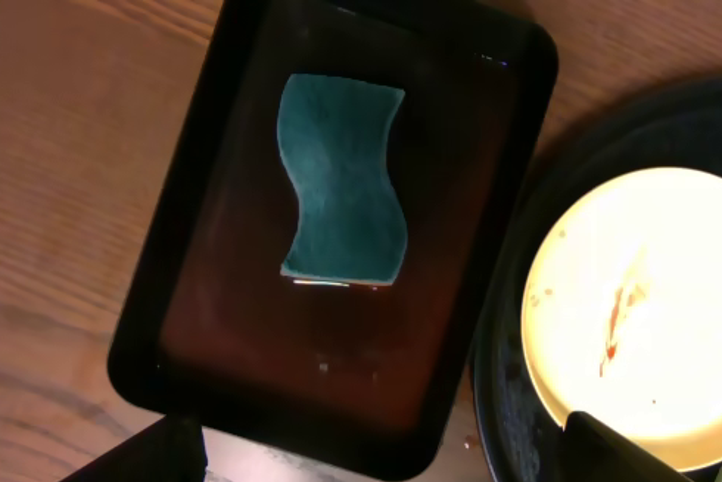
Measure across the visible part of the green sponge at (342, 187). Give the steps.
Actual size ≈ 11.7 cm
Opposite edges: (340, 77), (344, 285)
Size in pixels = sqrt((344 - 340)^2 + (285 - 77)^2) = 208 px
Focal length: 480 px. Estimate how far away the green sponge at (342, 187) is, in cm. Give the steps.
Depth = focal length * actual size / size in pixels = 480 * 11.7 / 208 = 27.0 cm
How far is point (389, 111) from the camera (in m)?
0.273
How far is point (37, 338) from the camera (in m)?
0.289
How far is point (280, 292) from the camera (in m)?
0.296
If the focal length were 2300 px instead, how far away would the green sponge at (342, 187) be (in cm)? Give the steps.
Depth = focal length * actual size / size in pixels = 2300 * 11.7 / 208 = 129.4 cm
